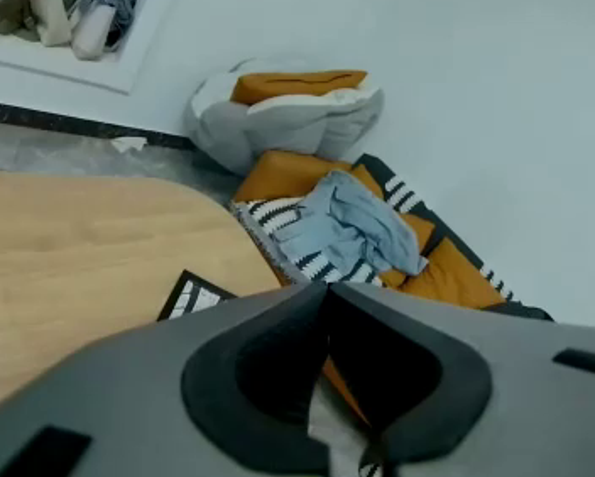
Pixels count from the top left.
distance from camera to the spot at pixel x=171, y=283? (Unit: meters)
0.446
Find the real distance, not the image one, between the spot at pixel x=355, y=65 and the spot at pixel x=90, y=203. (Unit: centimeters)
137.7
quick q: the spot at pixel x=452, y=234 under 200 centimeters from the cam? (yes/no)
Yes
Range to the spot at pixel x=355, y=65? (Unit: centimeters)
117.3
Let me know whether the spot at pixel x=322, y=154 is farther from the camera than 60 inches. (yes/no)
No
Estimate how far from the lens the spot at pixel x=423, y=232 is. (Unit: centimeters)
106.7
